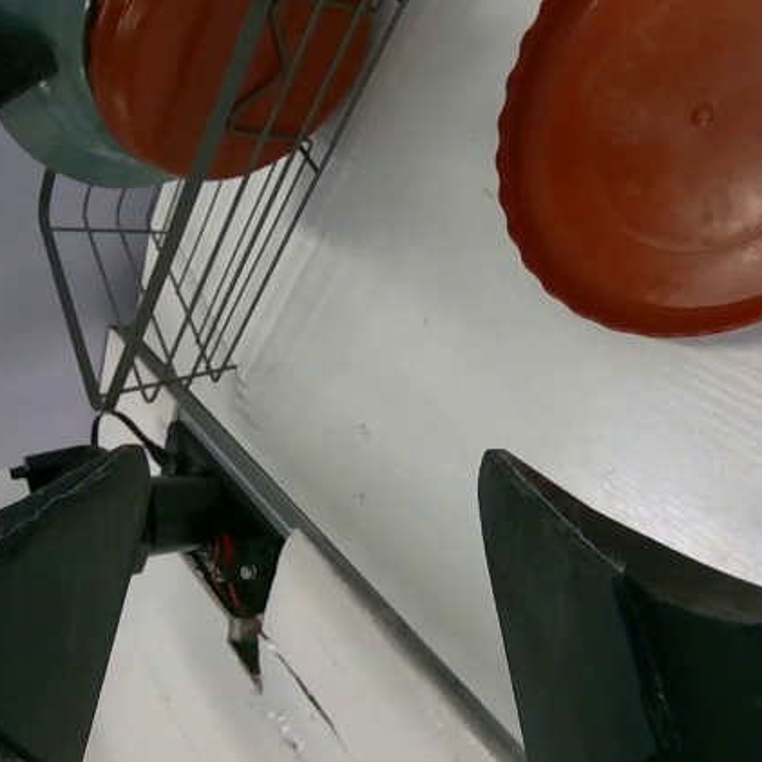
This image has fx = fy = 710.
jaw tips to the loose red plate at (712, 142) forward along the approach axis:
156 millimeters.
end effector tip to the dish rack at (232, 250) distance:
440 millimeters.
L/R of the loose red plate at (712, 142) w.r.t. gripper:
Right.
